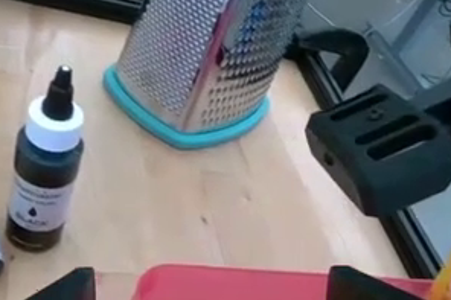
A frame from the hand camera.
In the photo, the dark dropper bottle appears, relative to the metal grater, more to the left.
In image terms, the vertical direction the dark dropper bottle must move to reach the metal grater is up.
